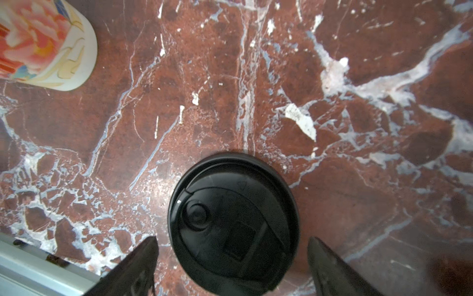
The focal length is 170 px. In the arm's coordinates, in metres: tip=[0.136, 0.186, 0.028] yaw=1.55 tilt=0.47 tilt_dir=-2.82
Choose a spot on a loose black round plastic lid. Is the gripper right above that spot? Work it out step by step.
Loose black round plastic lid: at (232, 217)
Going straight down, the gripper lands at: (233, 238)
Offset right in the image ≈ 0.000 m
Offset up in the image ≈ 0.012 m
Image right, in the arm's axes = (cos(yaw), sin(yaw)) = (cos(1.55), sin(1.55)) = (0.021, 1.000)
Image up, in the arm's axes = (-sin(yaw), cos(yaw)) = (-1.000, 0.021)
Move = offset right × image right + offset up × image up = 0.000 × (0.021, 1.000) + 0.012 × (-1.000, 0.021) = (-0.012, 0.000) m
Target = tip + move = (0.136, 0.186) + (-0.012, 0.000) = (0.124, 0.186) m
Length of the move = √((-0.012)² + 0.000²) = 0.012 m
Lined up (within 0.02 m)? 0.012 < 0.02, so yes
